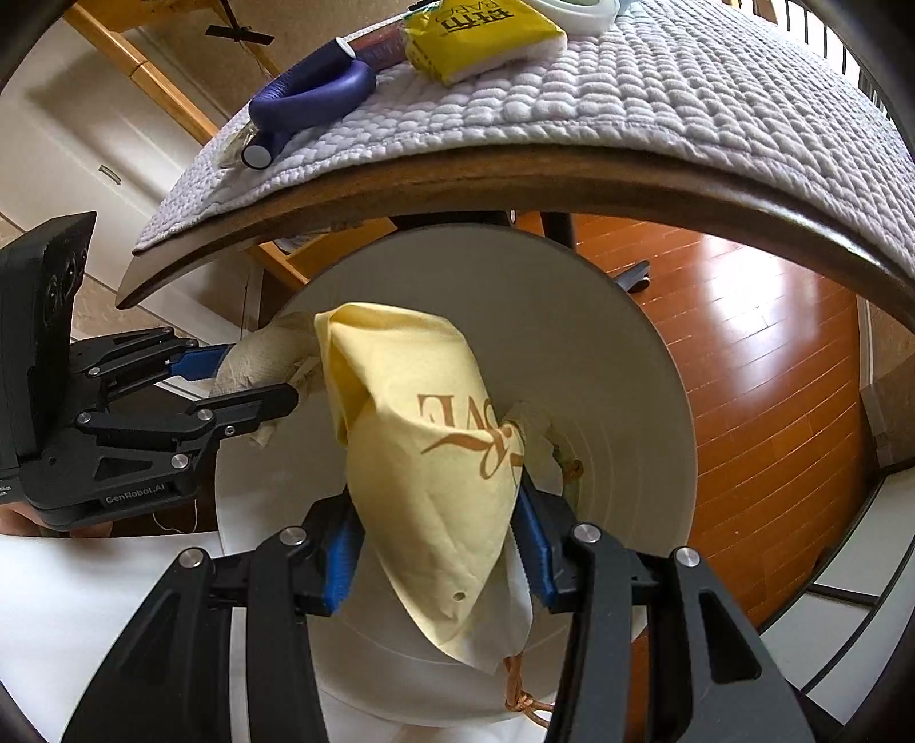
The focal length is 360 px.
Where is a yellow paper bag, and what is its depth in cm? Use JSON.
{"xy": [433, 468], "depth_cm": 8.1}
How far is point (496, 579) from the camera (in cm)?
9.6
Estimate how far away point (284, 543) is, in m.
0.073
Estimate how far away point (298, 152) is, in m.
0.121
